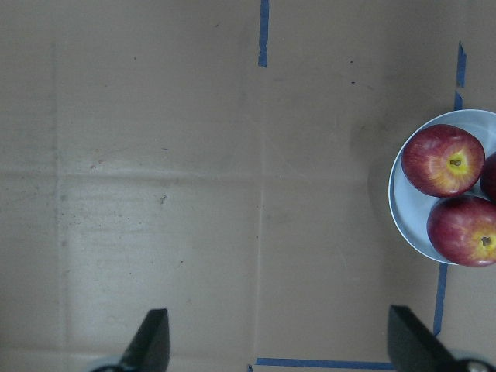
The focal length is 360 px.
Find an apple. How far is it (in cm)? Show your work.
Location: (443, 158)
Endpoints: (428, 195), (455, 127)
Span in the image = sqrt((455 - 428)^2 + (195 - 127)^2) = 73 px
True span: about 7.5 cm
Distance from the camera = focal length * true span / span in the image = 360 * 7.5 / 73 = 37.0 cm
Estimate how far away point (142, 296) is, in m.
0.452
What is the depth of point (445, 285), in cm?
44.8
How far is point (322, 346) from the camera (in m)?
0.457
